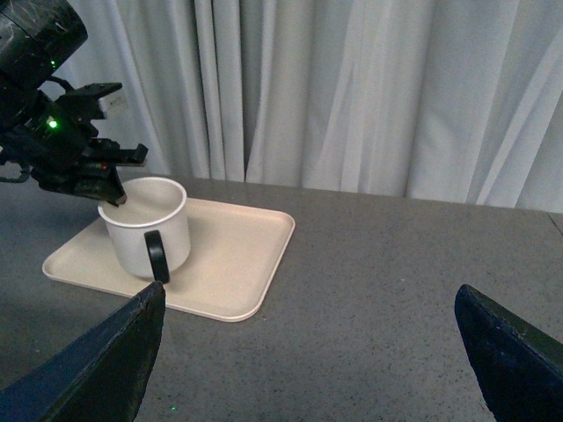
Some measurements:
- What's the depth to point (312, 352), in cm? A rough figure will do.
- 36 centimetres
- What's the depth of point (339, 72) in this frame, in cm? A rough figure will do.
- 50 centimetres
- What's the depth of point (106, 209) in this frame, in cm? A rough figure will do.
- 40 centimetres
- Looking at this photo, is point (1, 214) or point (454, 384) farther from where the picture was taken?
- point (1, 214)
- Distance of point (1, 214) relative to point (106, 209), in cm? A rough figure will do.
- 34 centimetres
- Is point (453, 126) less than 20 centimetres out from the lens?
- no
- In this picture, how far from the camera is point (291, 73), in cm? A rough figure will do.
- 55 centimetres
